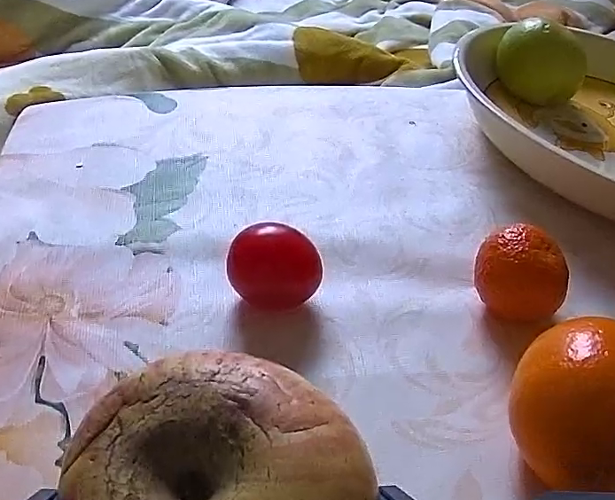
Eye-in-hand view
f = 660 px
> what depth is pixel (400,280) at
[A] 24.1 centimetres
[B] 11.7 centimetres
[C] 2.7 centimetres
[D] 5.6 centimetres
A
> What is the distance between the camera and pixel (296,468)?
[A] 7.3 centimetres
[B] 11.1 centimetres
B
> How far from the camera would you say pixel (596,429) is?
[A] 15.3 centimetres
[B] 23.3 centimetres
A
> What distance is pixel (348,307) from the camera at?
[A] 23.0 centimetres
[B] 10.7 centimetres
A
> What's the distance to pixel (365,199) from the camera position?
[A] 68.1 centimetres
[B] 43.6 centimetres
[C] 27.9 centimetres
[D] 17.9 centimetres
C
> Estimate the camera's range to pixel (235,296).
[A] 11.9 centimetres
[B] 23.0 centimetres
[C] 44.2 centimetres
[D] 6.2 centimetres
B
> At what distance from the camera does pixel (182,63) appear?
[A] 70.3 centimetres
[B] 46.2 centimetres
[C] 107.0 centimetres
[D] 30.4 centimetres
A
